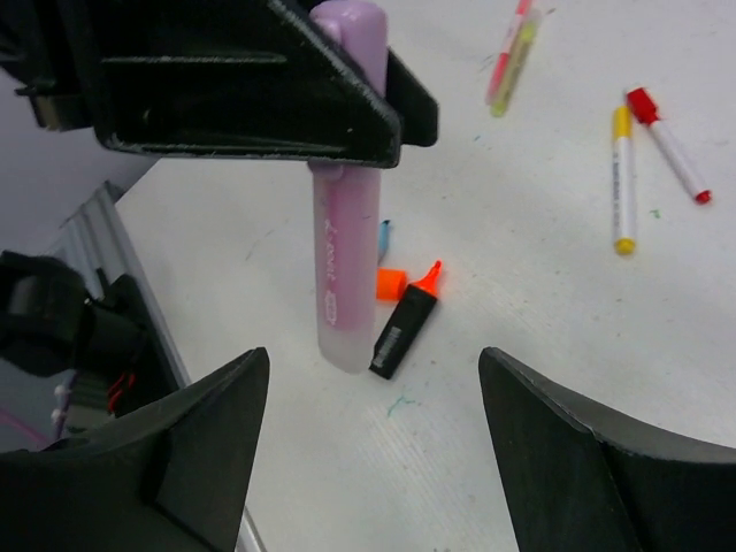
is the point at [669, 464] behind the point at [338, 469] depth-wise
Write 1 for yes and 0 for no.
0
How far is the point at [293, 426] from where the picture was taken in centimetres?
about 36.5 centimeters
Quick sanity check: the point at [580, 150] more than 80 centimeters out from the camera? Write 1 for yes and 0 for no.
0
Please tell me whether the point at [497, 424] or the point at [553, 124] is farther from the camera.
the point at [553, 124]
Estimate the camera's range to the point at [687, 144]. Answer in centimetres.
about 32.1 centimeters
